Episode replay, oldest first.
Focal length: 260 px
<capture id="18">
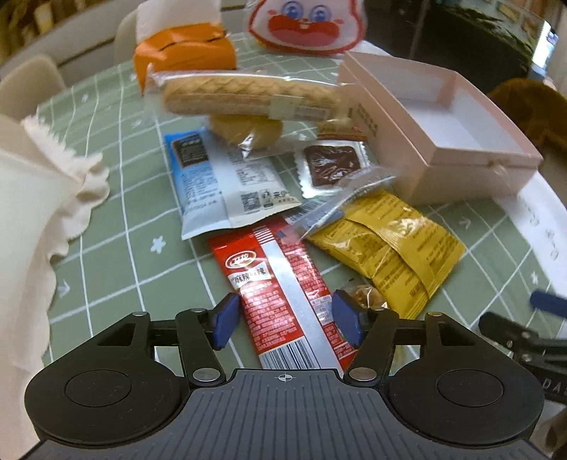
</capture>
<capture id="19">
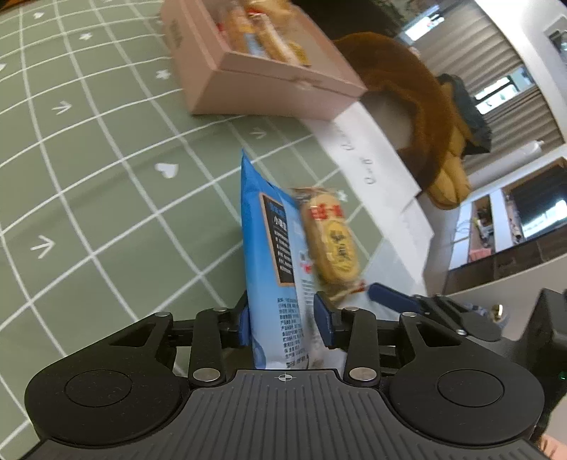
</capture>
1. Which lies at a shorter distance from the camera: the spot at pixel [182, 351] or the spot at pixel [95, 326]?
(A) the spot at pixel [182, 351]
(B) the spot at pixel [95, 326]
B
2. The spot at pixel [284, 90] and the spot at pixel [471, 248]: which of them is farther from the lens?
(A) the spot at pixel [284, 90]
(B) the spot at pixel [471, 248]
B
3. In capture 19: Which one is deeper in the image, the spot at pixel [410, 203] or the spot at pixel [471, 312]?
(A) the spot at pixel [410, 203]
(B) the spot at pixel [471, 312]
A
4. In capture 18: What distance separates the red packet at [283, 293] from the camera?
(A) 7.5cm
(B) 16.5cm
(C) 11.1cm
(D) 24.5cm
B
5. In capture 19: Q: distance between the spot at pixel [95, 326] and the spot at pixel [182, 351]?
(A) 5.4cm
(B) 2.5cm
A
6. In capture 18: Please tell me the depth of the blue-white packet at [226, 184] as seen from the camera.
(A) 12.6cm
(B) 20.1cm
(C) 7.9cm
B
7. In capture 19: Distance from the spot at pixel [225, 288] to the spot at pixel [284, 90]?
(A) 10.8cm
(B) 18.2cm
B
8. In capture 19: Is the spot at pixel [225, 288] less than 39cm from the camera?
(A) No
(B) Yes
B
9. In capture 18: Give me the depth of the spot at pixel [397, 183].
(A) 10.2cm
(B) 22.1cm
B
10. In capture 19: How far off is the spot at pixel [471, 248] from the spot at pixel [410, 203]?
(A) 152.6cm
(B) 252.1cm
B
